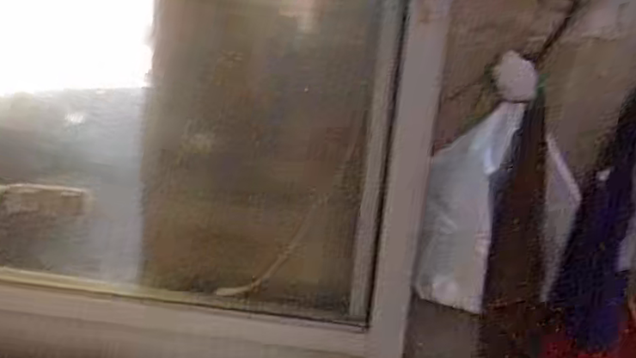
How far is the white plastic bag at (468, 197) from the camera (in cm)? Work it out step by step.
Edge pixels: (508, 50), (440, 304)
Real size: about 38.5 cm
Size in pixels = sqrt((508 - 440)^2 + (304 - 50)^2) = 263 px
Focal length: about 640 px
Distance from the camera = focal length * real size / size in pixels = 640 * 38.5 / 263 = 93.7 cm
